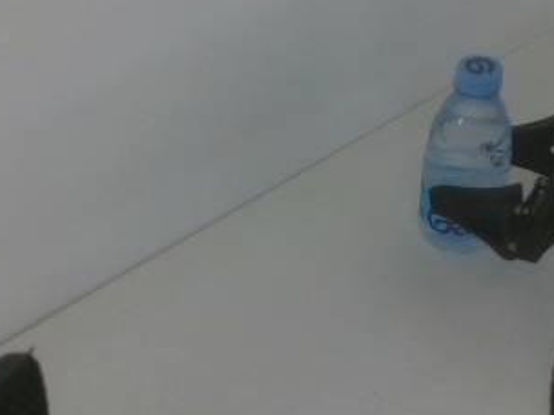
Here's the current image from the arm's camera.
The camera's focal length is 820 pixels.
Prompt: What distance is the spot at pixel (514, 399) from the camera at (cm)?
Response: Roughly 58.4 cm.

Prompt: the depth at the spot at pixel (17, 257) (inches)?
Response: Roughly 24.5 in.

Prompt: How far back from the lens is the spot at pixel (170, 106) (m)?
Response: Roughly 0.630 m.

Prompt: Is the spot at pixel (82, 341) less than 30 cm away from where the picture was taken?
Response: No.

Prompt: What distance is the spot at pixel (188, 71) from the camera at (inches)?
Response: Roughly 24.5 in.

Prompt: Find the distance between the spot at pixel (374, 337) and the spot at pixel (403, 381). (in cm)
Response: Roughly 4.6 cm.

